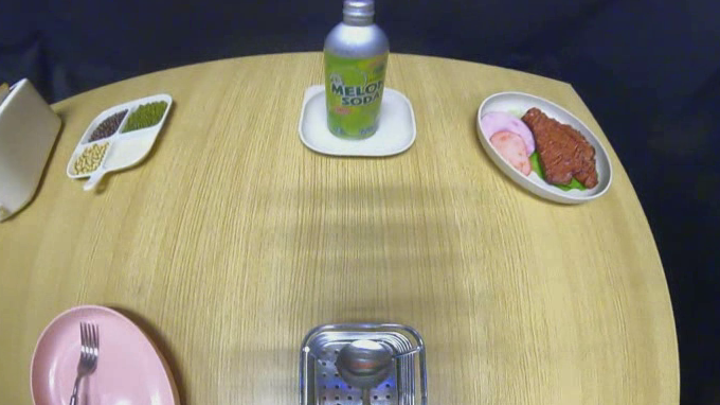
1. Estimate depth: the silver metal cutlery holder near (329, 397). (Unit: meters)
Close to 0.222 m.
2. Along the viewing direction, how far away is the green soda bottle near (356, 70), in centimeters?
30.6 cm from the camera.
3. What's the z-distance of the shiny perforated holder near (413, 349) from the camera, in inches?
It's about 9.7 in away.
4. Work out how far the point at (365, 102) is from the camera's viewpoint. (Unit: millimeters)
The depth is 348 mm.
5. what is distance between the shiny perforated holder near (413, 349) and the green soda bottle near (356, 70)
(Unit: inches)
Somewhere around 11.2 in.
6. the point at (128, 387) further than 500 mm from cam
nope
